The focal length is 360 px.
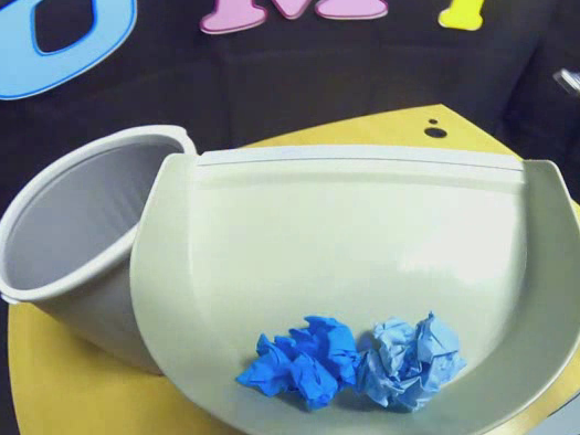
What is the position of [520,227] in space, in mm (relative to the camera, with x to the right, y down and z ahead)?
(108, 1, 143)

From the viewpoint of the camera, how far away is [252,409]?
0.354 ft

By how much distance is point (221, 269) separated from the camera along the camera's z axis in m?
0.158

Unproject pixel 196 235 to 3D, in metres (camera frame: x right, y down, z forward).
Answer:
(-0.045, 0.008, 0.165)

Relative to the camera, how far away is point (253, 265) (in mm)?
156

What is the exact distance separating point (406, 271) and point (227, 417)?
0.328 feet

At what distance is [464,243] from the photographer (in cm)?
14.5

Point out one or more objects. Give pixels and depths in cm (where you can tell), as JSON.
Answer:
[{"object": "dustpan", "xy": [370, 232], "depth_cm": 15.3}, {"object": "tabletop", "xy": [105, 431]}, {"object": "dark blue ball", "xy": [302, 359]}, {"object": "white ribbed bin", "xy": [77, 232]}, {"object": "pale blue ball", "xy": [412, 361]}]

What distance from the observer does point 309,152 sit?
16.7 cm

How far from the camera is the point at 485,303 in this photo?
0.434 ft

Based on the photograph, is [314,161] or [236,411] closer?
[236,411]

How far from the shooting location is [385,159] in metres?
0.160

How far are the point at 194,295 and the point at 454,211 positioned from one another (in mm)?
126

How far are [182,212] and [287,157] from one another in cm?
5.7

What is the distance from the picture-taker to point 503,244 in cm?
14.2

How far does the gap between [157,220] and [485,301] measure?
0.496ft
